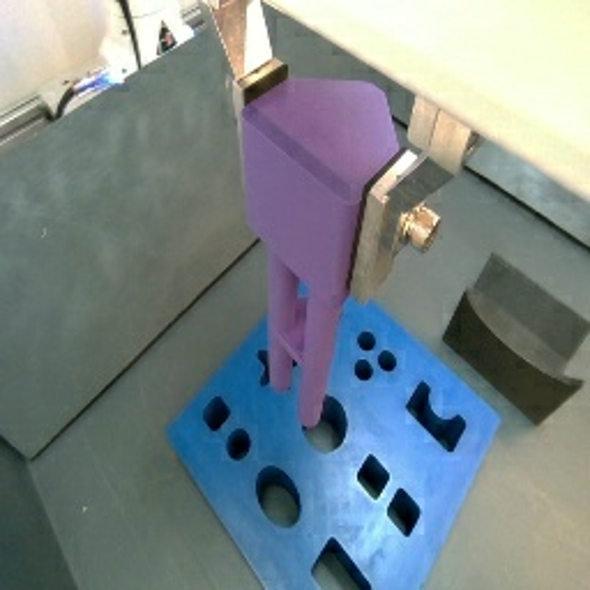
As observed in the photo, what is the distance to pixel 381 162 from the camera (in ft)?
0.436

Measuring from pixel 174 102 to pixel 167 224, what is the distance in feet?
0.345

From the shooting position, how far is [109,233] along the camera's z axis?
1.275 feet

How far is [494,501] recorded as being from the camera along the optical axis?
35.4cm

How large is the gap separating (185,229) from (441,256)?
34.0cm

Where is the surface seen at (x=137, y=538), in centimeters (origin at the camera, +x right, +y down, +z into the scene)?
(-14.6, 17.5, 34.7)

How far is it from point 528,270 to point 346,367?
0.967 feet

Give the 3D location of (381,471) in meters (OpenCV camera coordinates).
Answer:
(0.085, 0.119, 0.329)

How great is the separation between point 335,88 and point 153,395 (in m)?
0.345

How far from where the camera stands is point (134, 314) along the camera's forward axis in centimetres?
42.1

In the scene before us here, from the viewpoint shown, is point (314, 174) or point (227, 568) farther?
point (227, 568)

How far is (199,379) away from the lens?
0.420 meters

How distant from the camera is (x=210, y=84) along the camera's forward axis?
0.438 metres

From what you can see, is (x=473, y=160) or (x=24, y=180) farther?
(x=473, y=160)

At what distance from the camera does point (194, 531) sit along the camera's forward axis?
0.349m

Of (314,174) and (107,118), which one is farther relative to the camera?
(107,118)

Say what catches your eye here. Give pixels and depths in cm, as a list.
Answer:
- blue block (349,473): 32.1 cm

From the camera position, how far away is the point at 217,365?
42.7 cm
